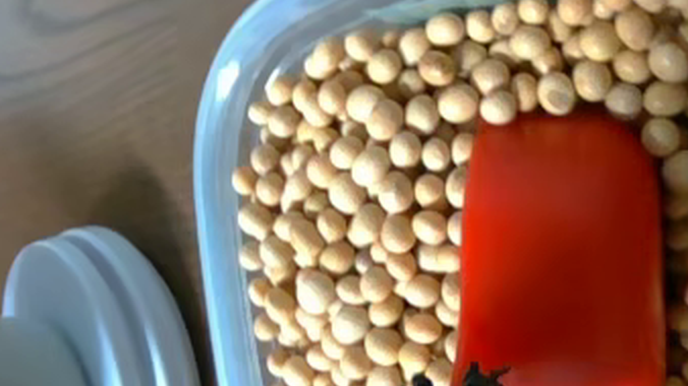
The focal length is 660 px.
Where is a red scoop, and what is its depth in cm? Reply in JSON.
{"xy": [562, 261], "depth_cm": 10.5}
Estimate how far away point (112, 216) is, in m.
0.34
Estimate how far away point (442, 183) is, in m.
0.13
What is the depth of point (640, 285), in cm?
10.5
